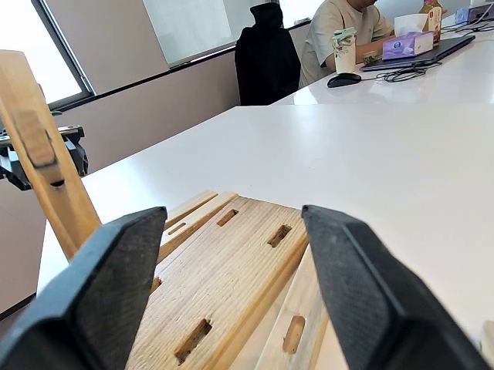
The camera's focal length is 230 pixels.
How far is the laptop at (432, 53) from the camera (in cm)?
80.1
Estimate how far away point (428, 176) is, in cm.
31.1
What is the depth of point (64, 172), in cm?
21.5
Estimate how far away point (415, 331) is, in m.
0.049
